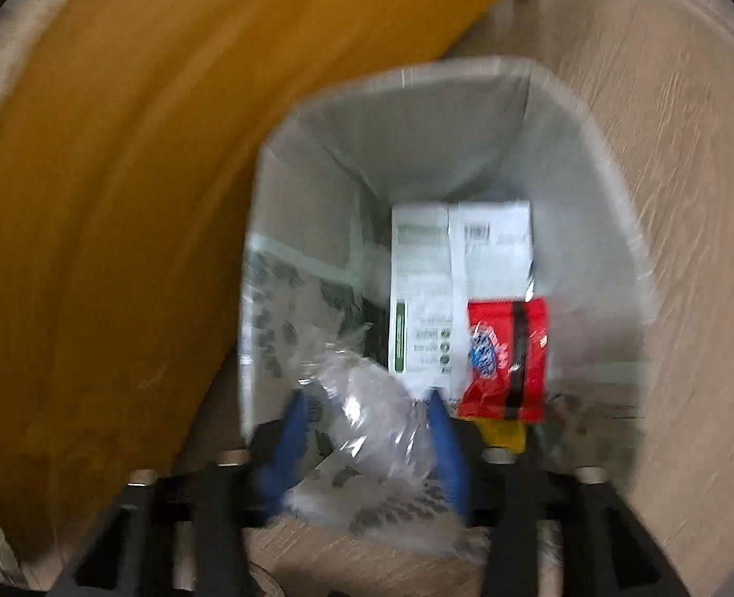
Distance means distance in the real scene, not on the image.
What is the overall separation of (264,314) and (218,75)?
16.3 centimetres

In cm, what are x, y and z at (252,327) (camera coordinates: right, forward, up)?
(-6.4, 17.0, -1.5)

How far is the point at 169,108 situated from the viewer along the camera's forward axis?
0.478 feet

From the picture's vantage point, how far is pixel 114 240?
0.167 meters

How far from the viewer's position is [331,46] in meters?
0.207

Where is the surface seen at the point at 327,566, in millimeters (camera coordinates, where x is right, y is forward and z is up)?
(-50, 296, -332)

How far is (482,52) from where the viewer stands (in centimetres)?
35.1

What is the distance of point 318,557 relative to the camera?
30.2cm

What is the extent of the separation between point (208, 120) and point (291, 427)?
0.199 meters

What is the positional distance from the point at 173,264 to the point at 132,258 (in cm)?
4.0

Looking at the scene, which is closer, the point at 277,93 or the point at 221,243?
the point at 277,93

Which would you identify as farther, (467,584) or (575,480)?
(467,584)

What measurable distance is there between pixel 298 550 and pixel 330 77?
523 mm

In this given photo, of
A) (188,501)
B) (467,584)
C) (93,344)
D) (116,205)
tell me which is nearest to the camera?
(188,501)

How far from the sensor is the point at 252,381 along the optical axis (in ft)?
0.535

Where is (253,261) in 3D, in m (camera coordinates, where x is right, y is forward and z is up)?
(-0.065, 0.176, 0.022)

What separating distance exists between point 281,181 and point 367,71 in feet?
0.542

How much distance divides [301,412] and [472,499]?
2.76 inches

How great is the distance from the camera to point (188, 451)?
40.2 cm

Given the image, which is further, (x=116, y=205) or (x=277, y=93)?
(x=277, y=93)

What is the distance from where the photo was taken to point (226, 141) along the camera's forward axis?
19.8 centimetres

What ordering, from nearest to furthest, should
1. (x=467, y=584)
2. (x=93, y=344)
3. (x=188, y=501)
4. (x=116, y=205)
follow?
1. (x=188, y=501)
2. (x=116, y=205)
3. (x=93, y=344)
4. (x=467, y=584)

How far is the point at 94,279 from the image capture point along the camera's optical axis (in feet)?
0.550
